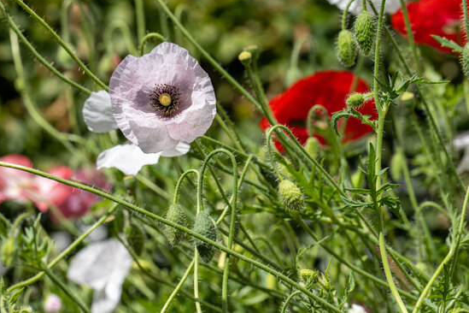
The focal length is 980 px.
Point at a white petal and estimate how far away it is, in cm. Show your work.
Location: (126, 158)
Opposite edges: (97, 159), (158, 158)
Size in pixels = √((158 - 97)² + (159 - 158)²) = 61 px
Physical size ≈ 3.5 cm
Distance = focal length · physical size / size in pixels = 980 · 3.5 / 61 = 56.2 cm
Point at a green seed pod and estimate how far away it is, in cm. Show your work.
Location: (207, 232)
Opposite edges: (203, 211), (207, 262)
Size in pixels = √((207 - 203)² + (262 - 211)²) = 51 px
Physical size ≈ 2.6 cm
Distance = focal length · physical size / size in pixels = 980 · 2.6 / 51 = 50.0 cm
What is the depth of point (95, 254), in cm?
71.2
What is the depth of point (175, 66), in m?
0.525
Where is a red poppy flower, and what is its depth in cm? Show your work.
Location: (323, 96)
Opposite edges: (261, 120), (372, 101)
Size in pixels = √((372 - 261)² + (120 - 101)²) = 113 px
Physical size ≈ 7.9 cm
Distance = focal length · physical size / size in pixels = 980 · 7.9 / 113 = 68.5 cm
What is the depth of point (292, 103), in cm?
67.5
